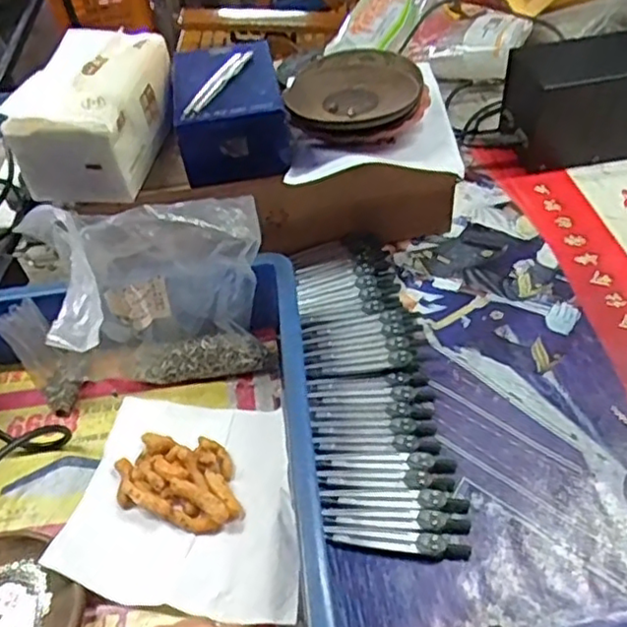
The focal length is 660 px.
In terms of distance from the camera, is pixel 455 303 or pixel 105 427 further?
pixel 455 303

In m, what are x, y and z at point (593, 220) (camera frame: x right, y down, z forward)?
(0.269, -0.089, 0.633)

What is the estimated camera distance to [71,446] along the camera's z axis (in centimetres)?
50.3

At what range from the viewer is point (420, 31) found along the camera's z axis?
0.899 meters

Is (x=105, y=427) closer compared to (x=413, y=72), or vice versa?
(x=105, y=427)

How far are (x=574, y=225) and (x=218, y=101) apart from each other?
1.164 ft

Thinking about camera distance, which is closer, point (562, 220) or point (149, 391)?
point (149, 391)

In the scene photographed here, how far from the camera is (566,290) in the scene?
0.575 metres

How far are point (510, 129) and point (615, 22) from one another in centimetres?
34.3

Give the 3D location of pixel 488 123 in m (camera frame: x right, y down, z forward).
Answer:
(0.200, -0.217, 0.749)

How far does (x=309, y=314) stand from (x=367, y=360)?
7.4 centimetres

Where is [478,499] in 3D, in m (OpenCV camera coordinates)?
(0.112, 0.126, 0.448)

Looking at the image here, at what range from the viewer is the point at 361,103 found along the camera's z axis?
0.569m

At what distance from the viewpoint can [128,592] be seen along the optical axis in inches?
16.34

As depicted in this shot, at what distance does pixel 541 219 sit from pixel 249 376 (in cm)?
33.1

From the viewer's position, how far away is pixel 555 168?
0.692 m

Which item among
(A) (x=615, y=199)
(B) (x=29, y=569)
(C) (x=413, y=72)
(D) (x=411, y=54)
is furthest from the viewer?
(D) (x=411, y=54)

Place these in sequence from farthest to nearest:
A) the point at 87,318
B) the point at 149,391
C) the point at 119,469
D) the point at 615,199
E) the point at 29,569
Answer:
the point at 615,199 > the point at 149,391 > the point at 119,469 > the point at 29,569 > the point at 87,318

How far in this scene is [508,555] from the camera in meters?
0.420

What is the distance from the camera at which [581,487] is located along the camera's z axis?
1.469ft

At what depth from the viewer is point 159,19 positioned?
2280 millimetres

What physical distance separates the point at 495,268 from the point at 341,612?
0.333 meters

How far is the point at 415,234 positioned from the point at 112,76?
12.25 inches
